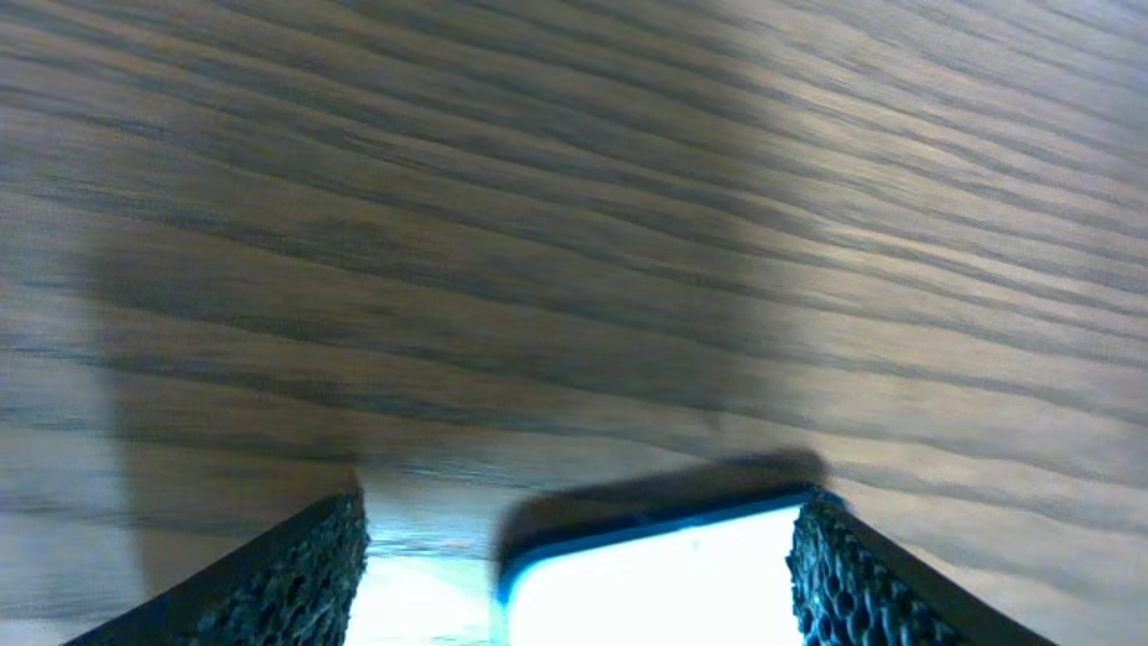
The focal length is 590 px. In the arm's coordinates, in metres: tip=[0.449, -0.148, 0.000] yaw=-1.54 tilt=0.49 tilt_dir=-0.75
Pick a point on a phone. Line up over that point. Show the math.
Phone: at (675, 576)
Going straight down, the gripper lands at: (551, 504)
Gap right in the image ≈ 0.022 m
Gap up in the image ≈ -0.015 m
Image right, in the arm's axes = (cos(yaw), sin(yaw)) = (cos(-1.54), sin(-1.54)) = (0.031, -1.000)
Image up, in the arm's axes = (-sin(yaw), cos(yaw)) = (1.000, 0.031)
Move = gap right × image right + gap up × image up = 0.022 × (0.031, -1.000) + (-0.015) × (1.000, 0.031) = (-0.014, -0.022) m
Goal = tip + move = (0.449, -0.148) + (-0.014, -0.022) = (0.435, -0.170) m
Length of the move = √((-0.014)² + (-0.022)²) = 0.026 m
Lined up before moving (within 0.02 m)? 0.026 ≥ 0.02, so no
